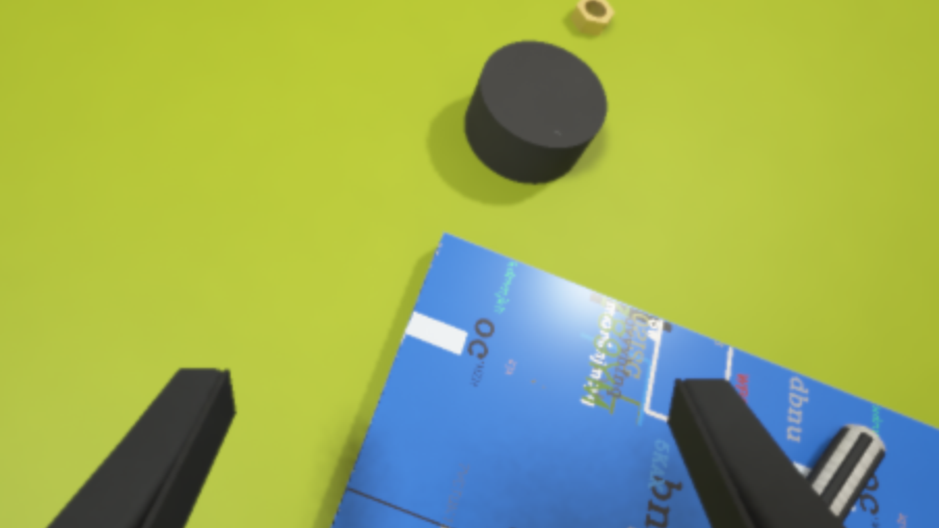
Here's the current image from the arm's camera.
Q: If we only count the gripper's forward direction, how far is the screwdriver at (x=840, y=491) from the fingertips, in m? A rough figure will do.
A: 0.06 m
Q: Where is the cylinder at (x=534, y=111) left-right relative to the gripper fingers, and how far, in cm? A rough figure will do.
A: 3 cm to the right
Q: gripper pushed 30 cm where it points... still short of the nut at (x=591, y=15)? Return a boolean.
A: false
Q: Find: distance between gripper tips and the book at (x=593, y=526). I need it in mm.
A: 110 mm
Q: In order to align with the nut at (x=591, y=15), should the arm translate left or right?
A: right
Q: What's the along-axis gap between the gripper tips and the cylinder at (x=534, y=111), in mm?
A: 151 mm
